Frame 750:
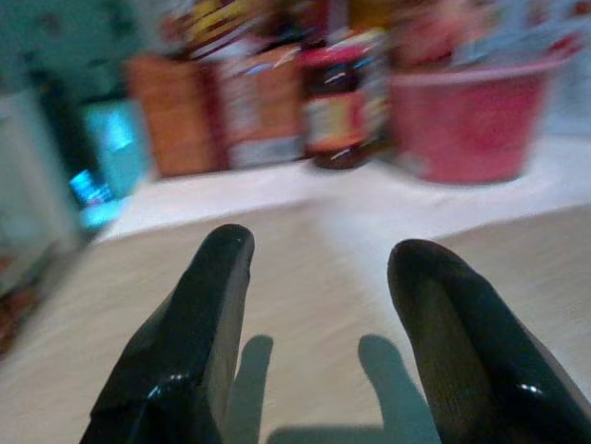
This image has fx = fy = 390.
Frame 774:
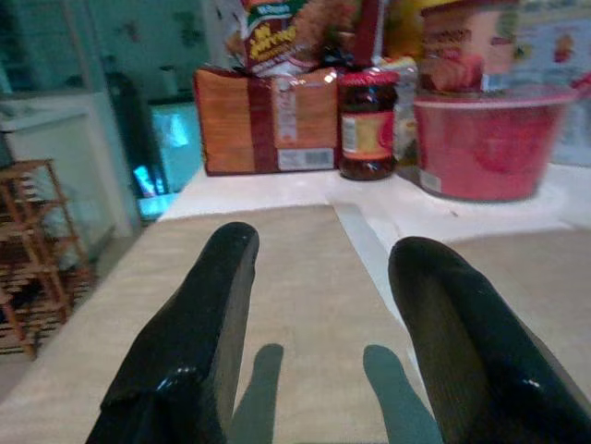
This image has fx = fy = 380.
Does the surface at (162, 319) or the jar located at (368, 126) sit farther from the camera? the jar located at (368, 126)
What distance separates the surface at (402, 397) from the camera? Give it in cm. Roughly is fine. approx. 14 cm
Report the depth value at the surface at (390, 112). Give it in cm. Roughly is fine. approx. 38 cm
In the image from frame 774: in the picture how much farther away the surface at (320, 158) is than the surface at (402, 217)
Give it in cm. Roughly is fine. approx. 14 cm
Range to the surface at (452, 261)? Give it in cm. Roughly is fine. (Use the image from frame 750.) approx. 8 cm
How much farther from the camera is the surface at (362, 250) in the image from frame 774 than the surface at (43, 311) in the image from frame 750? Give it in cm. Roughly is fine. 5 cm
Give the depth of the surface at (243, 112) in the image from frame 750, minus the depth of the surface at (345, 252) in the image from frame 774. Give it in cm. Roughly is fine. 13 cm
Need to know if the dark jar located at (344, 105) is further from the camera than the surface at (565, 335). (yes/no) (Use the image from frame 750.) yes
